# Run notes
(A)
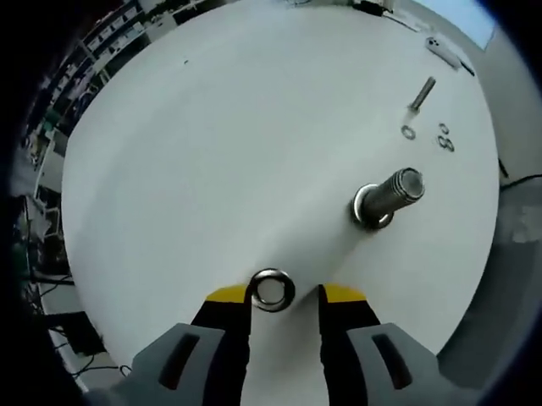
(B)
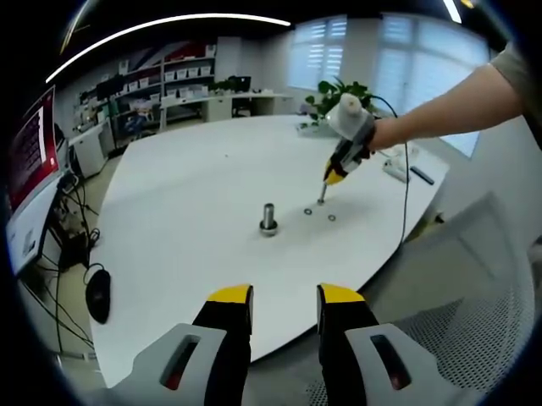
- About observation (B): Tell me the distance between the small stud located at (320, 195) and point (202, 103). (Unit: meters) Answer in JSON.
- {"result_m": 3.801}
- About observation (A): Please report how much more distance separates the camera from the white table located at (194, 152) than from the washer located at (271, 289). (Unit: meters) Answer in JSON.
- {"result_m": 0.035}
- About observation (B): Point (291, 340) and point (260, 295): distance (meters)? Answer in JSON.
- {"result_m": 0.089}
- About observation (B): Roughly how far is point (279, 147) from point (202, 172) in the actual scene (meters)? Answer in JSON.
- {"result_m": 0.346}
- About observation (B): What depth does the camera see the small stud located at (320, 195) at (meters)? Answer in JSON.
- {"result_m": 0.444}
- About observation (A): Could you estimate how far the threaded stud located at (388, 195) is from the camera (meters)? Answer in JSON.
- {"result_m": 0.090}
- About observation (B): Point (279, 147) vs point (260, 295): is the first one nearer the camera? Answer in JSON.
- {"result": false}
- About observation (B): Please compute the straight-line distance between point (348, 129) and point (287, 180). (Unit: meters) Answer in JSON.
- {"result_m": 0.275}
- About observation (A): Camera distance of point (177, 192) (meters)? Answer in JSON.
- {"result_m": 0.157}
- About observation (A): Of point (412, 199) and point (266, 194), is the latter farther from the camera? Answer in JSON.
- {"result": true}
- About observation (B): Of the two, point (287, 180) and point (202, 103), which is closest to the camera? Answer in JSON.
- {"result": "point (287, 180)"}
